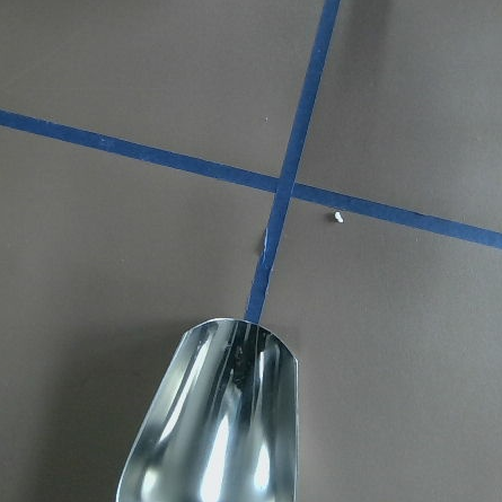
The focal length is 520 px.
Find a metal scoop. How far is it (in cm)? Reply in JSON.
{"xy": [214, 441], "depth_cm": 30.2}
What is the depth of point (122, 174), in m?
0.338
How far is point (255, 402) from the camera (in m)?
0.312
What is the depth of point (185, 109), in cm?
34.1
